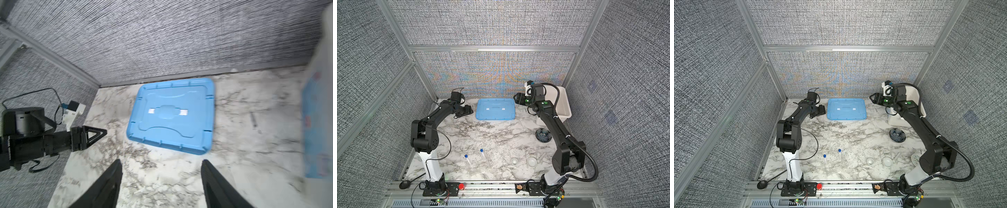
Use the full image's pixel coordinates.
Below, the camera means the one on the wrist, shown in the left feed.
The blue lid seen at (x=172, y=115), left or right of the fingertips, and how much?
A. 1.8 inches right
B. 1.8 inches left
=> A. 1.8 inches right
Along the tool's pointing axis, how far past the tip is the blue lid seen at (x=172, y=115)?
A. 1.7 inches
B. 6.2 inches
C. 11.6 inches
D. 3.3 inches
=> C. 11.6 inches
